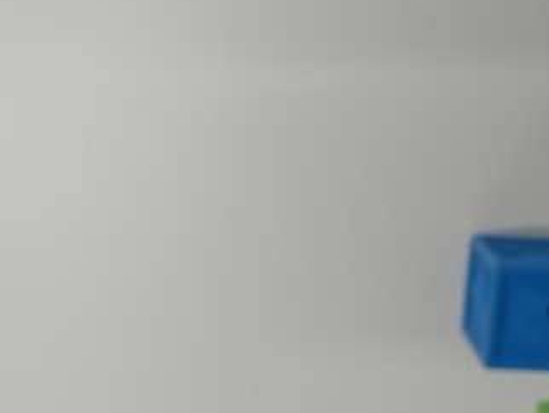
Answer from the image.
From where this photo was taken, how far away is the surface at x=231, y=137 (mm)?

I'd estimate 445 millimeters.

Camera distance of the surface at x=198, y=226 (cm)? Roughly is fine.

The depth is 45 centimeters.

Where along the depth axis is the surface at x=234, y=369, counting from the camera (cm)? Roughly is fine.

Around 47 centimeters.

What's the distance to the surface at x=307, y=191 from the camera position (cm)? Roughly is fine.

Its depth is about 45 centimeters.

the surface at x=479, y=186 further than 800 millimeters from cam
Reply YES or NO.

NO

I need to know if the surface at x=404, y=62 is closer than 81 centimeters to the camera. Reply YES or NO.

YES

